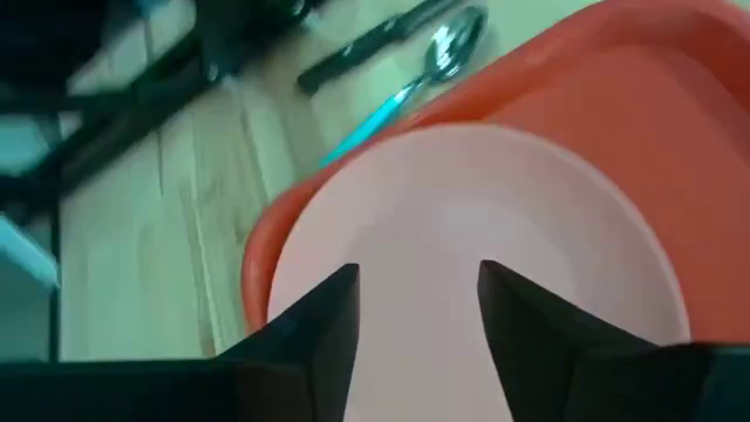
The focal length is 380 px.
In this image, the plate at pixel (469, 211) sits on the gripper's right.
The approach depth from the fingertips to the plate at pixel (469, 211) is about 14 centimetres.
